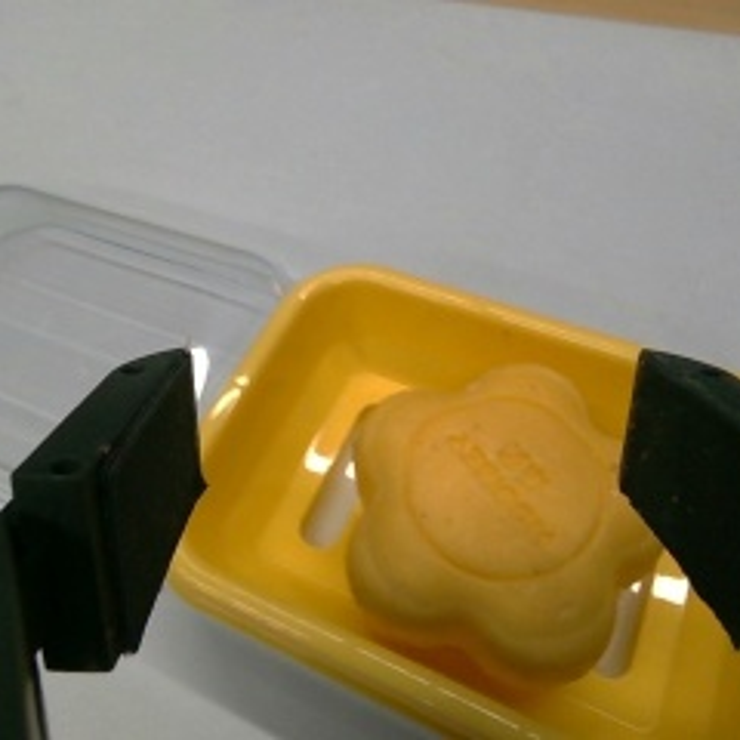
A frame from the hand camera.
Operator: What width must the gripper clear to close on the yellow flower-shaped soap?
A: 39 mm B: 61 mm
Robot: B
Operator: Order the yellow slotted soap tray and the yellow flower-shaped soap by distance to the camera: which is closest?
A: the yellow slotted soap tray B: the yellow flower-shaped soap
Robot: B
